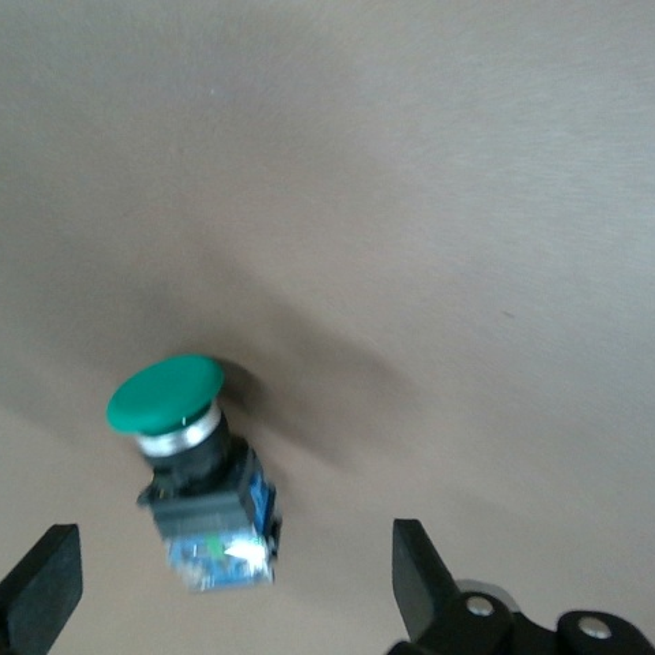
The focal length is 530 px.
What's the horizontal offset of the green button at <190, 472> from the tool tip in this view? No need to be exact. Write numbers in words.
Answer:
Seventeen millimetres to the left.
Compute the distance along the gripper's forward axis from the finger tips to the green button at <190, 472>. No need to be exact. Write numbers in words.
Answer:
Eleven millimetres.
